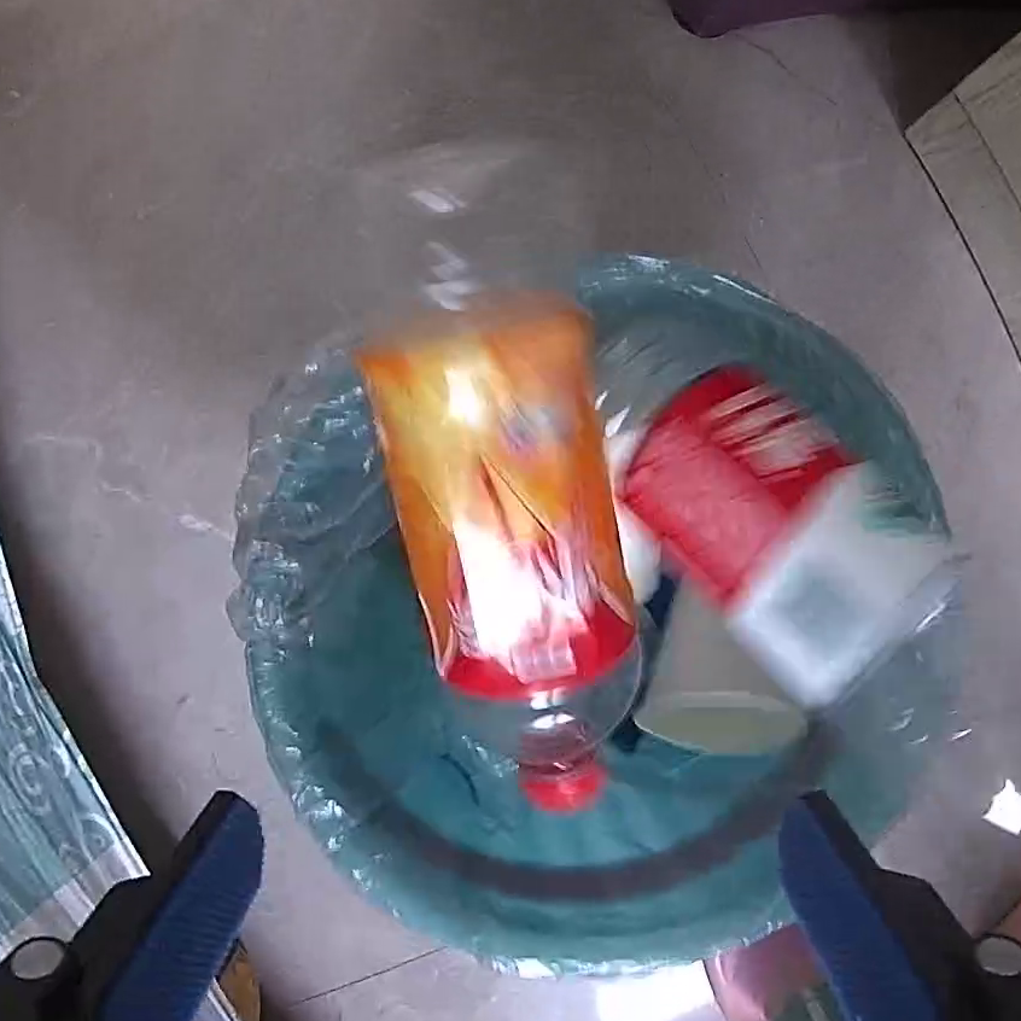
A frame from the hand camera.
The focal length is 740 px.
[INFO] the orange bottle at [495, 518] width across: 5.6 cm
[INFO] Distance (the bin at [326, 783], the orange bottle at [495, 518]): 10.8 cm
